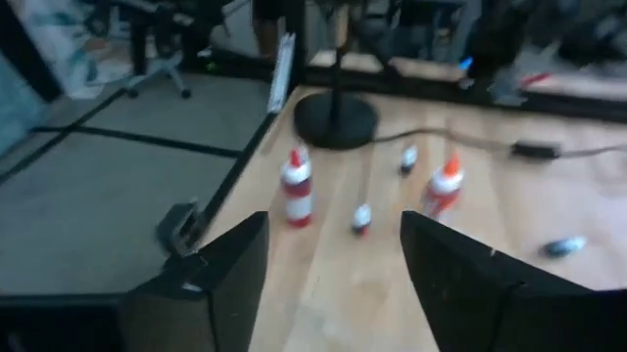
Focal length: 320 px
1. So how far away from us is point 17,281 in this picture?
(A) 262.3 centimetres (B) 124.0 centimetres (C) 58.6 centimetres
B
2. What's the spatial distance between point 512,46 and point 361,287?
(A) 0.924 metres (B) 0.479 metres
B
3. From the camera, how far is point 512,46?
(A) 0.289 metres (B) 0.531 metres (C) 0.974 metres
B
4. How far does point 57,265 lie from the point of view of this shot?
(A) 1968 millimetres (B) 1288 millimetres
B
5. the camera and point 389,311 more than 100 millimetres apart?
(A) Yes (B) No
A
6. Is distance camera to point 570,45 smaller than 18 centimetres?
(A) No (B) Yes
A
